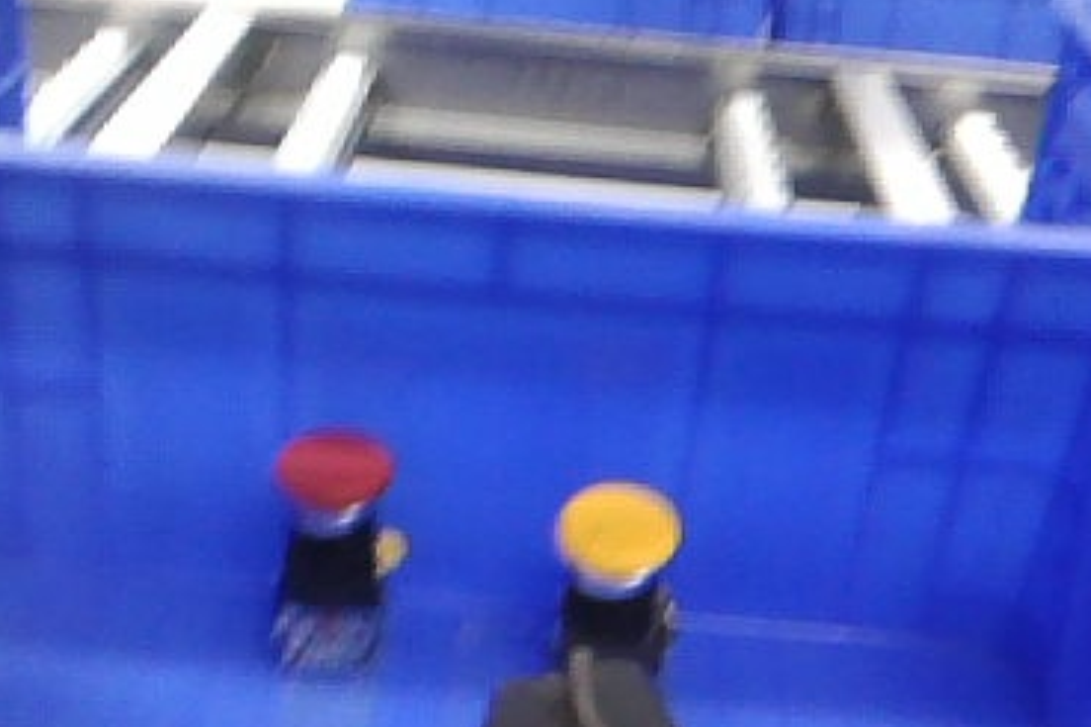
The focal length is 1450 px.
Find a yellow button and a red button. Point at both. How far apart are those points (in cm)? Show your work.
Yellow button: at (618, 532), depth ≈ 43.9 cm
Red button: at (327, 467), depth ≈ 45.7 cm
Difference in the image plane ≈ 9.3 cm
Depth difference = 45.7 − 43.9 = 1.8 cm
Total distance = √(difference in the image plane² + depth difference²) = √(9.3² + 1.8²) = 9.5 cm
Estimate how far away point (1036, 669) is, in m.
0.50
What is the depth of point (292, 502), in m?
0.45
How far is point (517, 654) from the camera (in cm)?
49.9
